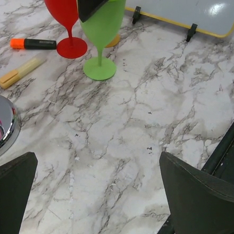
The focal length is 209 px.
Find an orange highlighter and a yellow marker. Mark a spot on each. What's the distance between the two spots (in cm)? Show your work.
Orange highlighter: at (34, 43), depth: about 48.7 cm
Yellow marker: at (23, 71), depth: about 44.9 cm
Gap across the image: about 7.6 cm
Depth gap = 48.7 - 44.9 = 3.8 cm
Straight-line distance = sqrt(gap across the image^2 + depth gap^2) = sqrt(7.6^2 + 3.8^2) = 8.5 cm
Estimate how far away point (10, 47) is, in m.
0.50
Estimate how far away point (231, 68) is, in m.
0.50
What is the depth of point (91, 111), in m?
0.42
